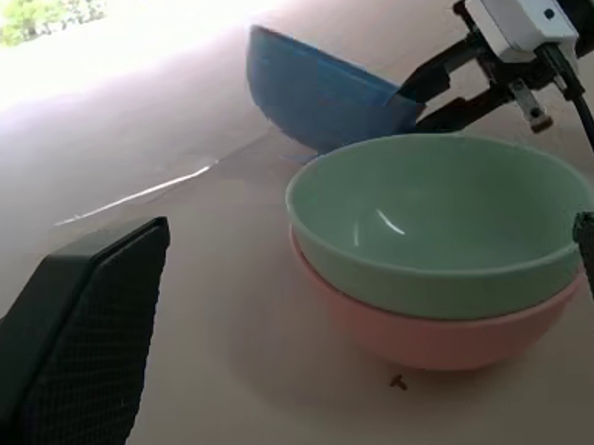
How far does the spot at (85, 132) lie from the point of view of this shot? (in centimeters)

47.8cm.

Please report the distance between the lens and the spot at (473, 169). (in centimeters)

30.7cm.

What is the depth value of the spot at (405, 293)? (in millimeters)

219mm.

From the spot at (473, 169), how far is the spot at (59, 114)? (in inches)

14.3in.

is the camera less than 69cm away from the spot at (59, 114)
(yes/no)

Yes.

